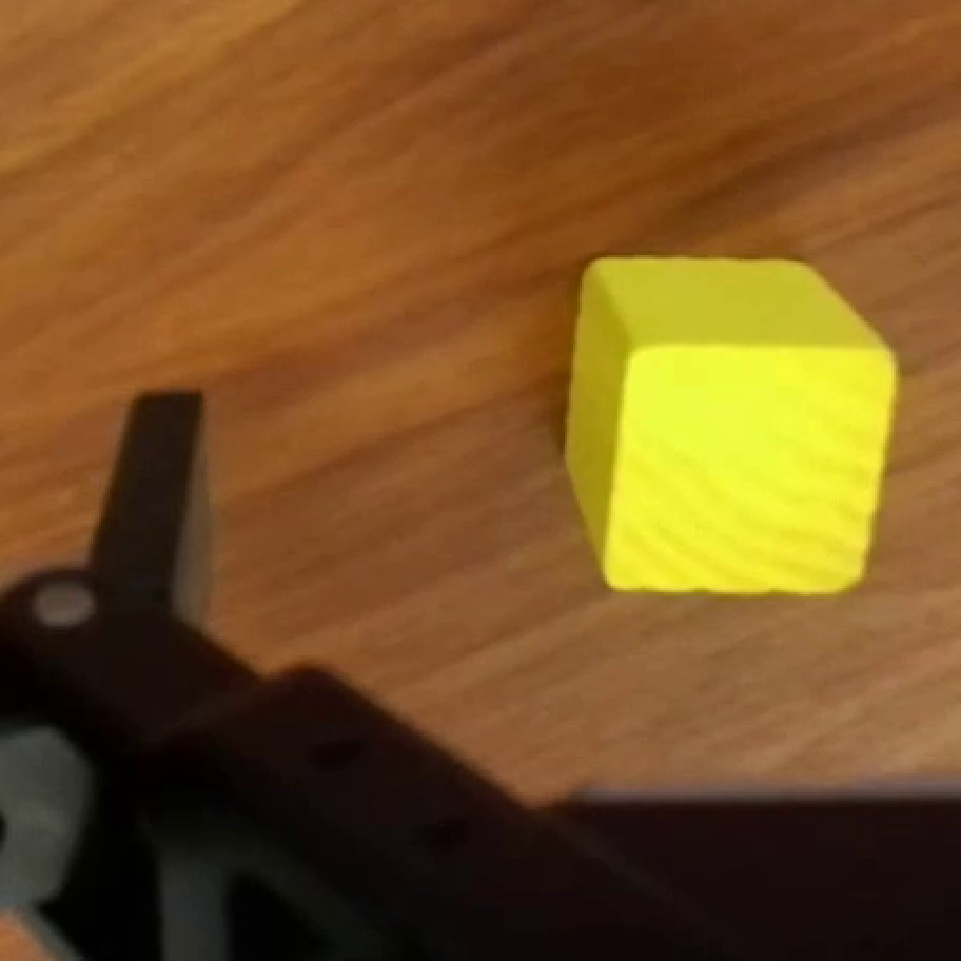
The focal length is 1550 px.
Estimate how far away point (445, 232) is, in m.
0.188
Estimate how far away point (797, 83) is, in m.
0.183
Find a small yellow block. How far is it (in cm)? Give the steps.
Pixel: (732, 386)
Opposite edges: (724, 590), (736, 262)
Size in the image = √((736 - 724)² + (590 - 262)²) = 328 px
Physical size ≈ 3.7 cm
Depth = focal length · physical size / size in the image = 1550 · 3.7 / 328 = 17.5 cm
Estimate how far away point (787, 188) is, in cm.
18.8
